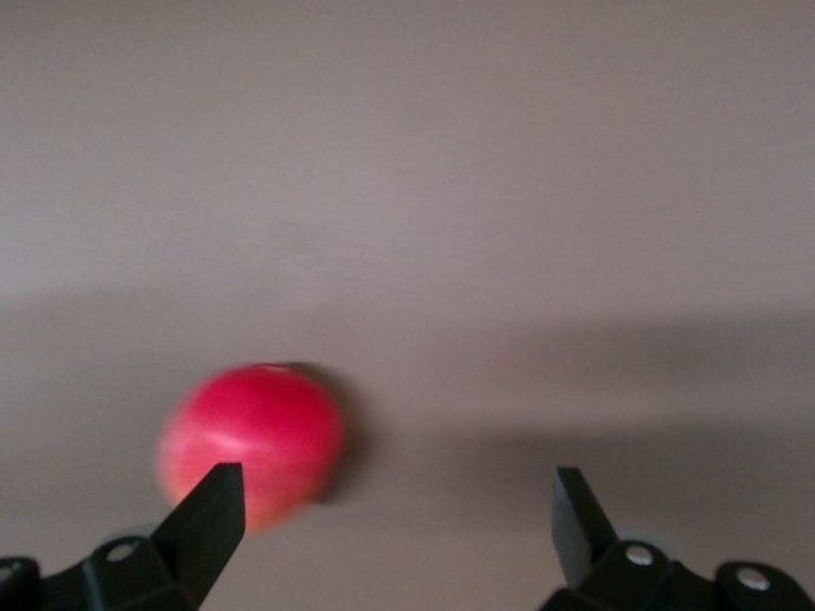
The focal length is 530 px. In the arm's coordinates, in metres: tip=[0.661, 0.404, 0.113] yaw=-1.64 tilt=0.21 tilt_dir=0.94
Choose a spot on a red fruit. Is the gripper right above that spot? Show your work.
Red fruit: pixel (261, 417)
Where the gripper would land: (453, 398)
Gap right in the image ~ -0.076 m
Gap up in the image ~ 0.003 m
Image right, in the arm's axes = (cos(yaw), sin(yaw)) = (cos(-1.64), sin(-1.64)) = (-0.069, -0.998)
Image up, in the arm's axes = (-sin(yaw), cos(yaw)) = (0.998, -0.069)
Move = gap right * image right + gap up * image up = -0.076 * (-0.069, -0.998) + 0.003 * (0.998, -0.069) = (0.008, 0.076) m
Target = tip + move = (0.661, 0.404) + (0.008, 0.076) = (0.669, 0.480) m
Length of the move = sqrt(0.008**2 + 0.076**2) = 0.076 m
Lined up (within 0.02 m)? 0.076 >= 0.02, so no
